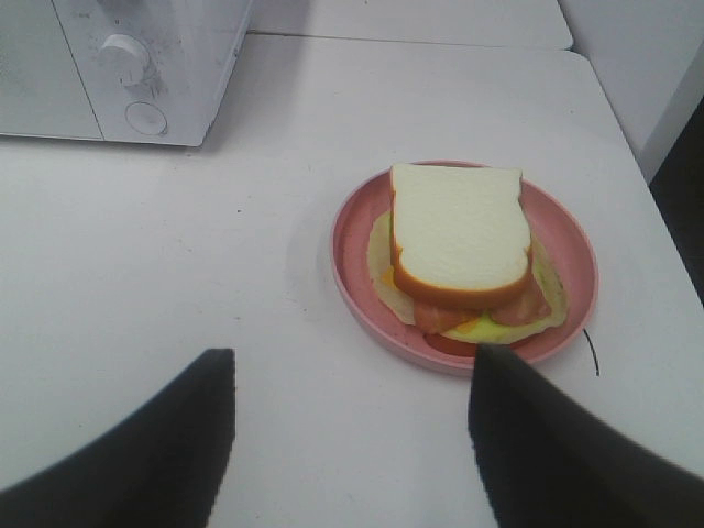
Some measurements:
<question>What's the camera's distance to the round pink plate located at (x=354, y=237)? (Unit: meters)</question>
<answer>Approx. 0.448 meters.</answer>
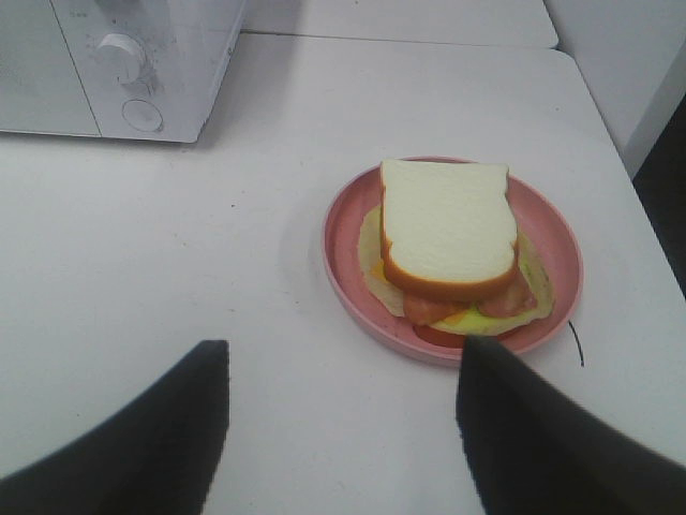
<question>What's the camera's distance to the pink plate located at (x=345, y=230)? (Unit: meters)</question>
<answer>Approx. 0.448 meters.</answer>
